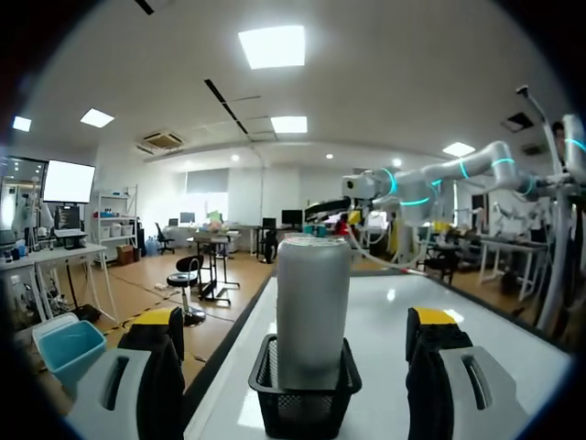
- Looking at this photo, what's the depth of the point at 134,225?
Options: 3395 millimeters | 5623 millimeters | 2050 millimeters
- 3395 millimeters
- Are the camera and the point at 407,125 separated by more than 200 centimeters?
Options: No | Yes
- Yes
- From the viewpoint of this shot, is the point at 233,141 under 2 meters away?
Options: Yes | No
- No
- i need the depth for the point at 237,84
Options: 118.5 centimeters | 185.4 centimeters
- 185.4 centimeters
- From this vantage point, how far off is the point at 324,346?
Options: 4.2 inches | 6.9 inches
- 4.2 inches
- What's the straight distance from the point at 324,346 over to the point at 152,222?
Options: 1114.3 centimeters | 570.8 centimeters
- 570.8 centimeters
